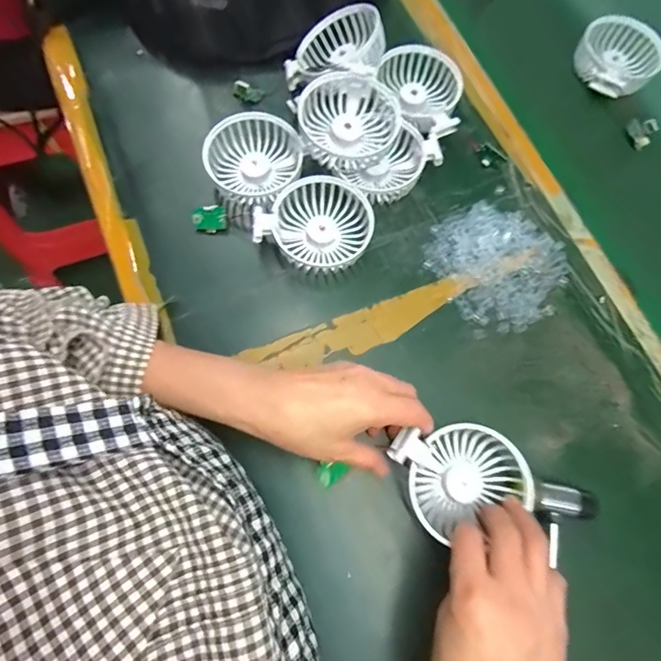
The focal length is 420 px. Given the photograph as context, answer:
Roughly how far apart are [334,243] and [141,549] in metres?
0.286

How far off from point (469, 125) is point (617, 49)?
0.688 ft

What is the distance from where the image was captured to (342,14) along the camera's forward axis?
43.1 cm

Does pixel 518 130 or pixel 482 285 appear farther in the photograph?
pixel 518 130

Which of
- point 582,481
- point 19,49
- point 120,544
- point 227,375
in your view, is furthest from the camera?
point 19,49

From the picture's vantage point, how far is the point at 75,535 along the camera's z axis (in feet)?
0.604

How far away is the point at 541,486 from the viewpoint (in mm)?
329

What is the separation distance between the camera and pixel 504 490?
32.9 cm

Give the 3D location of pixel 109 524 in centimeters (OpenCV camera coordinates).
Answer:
(-10.3, 9.1, 19.5)

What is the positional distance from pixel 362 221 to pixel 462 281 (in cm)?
10.9

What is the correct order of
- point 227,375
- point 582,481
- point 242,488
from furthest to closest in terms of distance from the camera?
point 582,481 > point 227,375 > point 242,488

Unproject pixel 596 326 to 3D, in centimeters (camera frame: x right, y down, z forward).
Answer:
(24.5, -0.3, 38.5)

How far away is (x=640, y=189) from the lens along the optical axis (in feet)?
1.727

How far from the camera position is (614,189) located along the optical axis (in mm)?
542

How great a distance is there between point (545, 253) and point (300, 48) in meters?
0.326

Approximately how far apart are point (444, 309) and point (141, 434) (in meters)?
0.272

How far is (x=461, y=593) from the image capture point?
252 mm

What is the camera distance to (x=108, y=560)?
192mm

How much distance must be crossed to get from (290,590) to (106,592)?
11.7 centimetres

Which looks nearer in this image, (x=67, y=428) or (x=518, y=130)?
(x=67, y=428)

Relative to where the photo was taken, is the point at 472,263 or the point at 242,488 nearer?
the point at 242,488

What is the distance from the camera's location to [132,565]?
19.9 cm

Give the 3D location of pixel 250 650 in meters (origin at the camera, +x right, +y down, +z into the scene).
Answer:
(-0.035, 0.142, 0.186)
